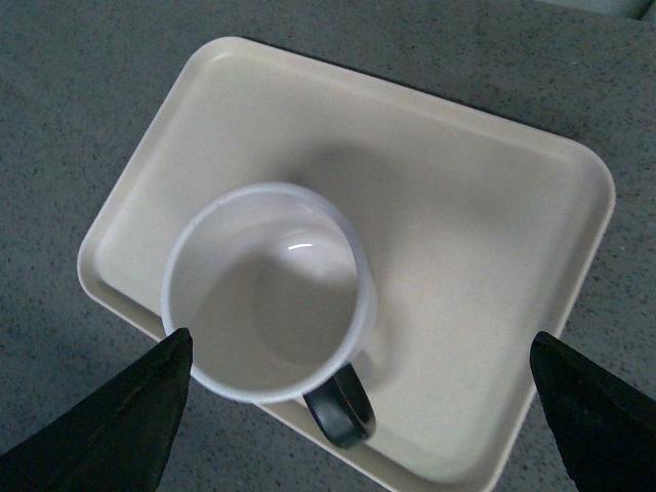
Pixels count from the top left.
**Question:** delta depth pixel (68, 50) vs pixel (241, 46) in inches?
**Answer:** 2 inches

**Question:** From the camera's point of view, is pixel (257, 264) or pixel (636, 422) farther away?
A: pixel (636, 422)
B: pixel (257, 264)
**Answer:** B

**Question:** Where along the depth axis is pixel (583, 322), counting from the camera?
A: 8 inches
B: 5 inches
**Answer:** A

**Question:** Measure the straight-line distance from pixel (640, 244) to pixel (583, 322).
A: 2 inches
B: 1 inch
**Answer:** A

